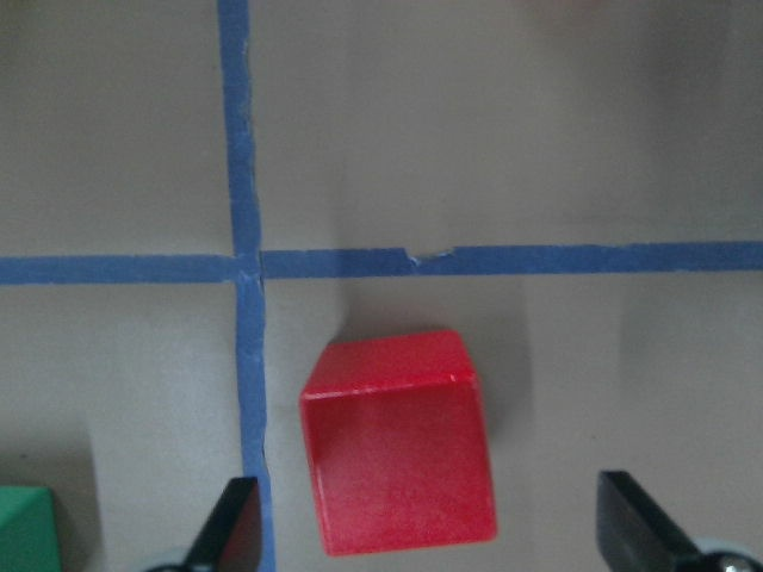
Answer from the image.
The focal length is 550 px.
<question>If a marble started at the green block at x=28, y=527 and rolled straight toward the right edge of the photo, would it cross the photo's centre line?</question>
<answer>Yes.</answer>
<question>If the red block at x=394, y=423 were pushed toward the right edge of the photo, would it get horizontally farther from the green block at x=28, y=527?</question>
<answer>Yes.</answer>
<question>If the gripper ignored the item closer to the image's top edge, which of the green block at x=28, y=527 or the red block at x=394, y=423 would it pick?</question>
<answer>The green block.</answer>
